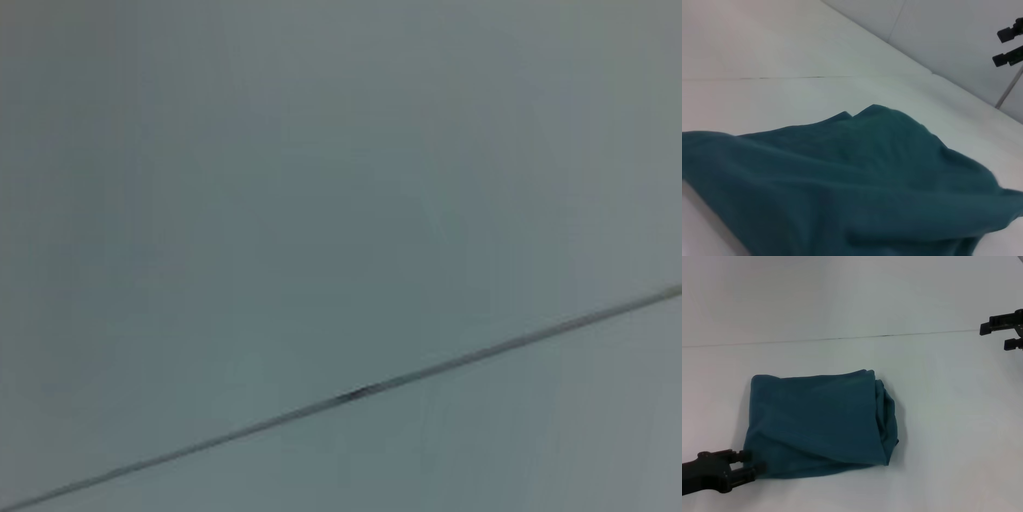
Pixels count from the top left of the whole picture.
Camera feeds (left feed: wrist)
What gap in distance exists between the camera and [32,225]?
633mm

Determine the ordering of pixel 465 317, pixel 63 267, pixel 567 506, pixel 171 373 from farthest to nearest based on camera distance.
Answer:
1. pixel 63 267
2. pixel 171 373
3. pixel 465 317
4. pixel 567 506

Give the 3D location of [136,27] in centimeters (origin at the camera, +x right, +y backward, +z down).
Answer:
(-10.1, -66.1, -11.3)

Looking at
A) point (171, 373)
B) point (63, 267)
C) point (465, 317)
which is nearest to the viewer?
point (465, 317)

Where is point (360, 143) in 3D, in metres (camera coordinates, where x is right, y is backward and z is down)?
(0.008, -0.526, -0.045)

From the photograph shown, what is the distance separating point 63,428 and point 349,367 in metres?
0.145

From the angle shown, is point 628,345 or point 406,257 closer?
point 628,345

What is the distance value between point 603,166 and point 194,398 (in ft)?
0.583

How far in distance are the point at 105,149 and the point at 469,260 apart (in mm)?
232

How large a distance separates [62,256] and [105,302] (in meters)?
0.049

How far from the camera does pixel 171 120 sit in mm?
606

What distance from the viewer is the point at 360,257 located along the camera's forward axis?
0.495m

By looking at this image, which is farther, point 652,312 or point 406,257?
point 406,257

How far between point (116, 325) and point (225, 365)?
0.073 metres

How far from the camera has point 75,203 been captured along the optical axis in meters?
0.619

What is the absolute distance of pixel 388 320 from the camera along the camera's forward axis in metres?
0.472

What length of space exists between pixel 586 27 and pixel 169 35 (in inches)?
9.13

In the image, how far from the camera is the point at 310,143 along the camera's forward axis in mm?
544

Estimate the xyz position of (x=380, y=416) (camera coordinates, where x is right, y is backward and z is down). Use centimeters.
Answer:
(1.4, -45.1, 5.5)

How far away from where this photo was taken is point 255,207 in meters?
0.544

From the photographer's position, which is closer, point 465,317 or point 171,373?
point 465,317

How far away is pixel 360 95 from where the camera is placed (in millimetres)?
540

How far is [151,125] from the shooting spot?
2.017 feet
